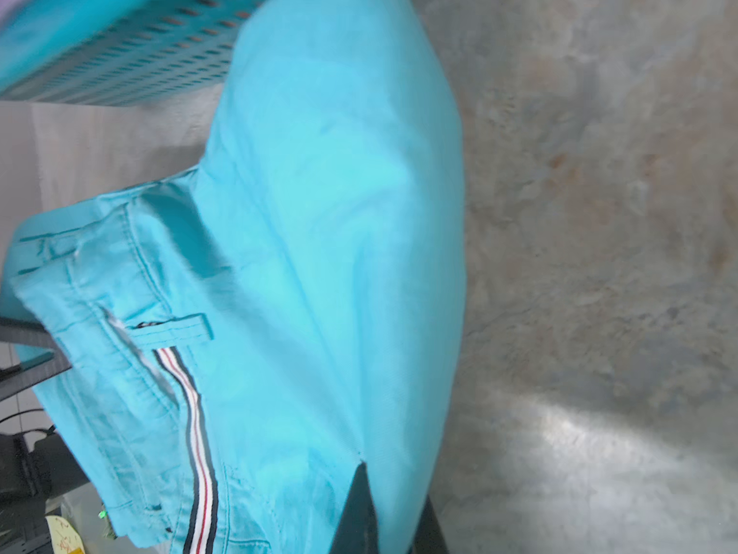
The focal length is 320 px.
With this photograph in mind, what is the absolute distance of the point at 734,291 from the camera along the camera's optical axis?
8.9 cm

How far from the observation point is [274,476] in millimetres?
171

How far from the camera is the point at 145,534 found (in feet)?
0.715

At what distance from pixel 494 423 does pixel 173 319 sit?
0.164 m

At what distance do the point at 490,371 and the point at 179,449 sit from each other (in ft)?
0.615

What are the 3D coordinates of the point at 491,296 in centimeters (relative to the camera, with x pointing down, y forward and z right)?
(0.8, 13.5, 5.3)

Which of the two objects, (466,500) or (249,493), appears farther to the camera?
(249,493)

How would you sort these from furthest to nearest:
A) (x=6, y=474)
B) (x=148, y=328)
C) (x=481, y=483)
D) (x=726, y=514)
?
(x=6, y=474) > (x=148, y=328) > (x=481, y=483) > (x=726, y=514)

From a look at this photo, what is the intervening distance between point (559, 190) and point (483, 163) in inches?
1.22

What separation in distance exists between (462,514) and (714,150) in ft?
0.549

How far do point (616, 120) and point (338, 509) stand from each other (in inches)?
7.14

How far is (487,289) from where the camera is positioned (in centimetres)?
13.6

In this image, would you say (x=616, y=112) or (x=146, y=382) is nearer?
(x=616, y=112)

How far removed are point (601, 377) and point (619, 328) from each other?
0.018 metres

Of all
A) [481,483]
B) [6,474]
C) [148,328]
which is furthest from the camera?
[6,474]

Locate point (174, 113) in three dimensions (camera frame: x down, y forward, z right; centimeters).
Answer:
(-11.4, 25.5, -14.5)

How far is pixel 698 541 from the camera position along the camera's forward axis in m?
0.100

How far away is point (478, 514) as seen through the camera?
150 millimetres

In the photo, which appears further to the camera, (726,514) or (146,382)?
(146,382)

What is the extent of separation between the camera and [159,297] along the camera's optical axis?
0.169 m

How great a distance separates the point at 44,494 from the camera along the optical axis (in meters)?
0.363

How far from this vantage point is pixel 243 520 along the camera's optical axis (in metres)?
0.192

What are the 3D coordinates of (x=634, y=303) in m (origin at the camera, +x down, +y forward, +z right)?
(0.008, 0.104, 0.090)
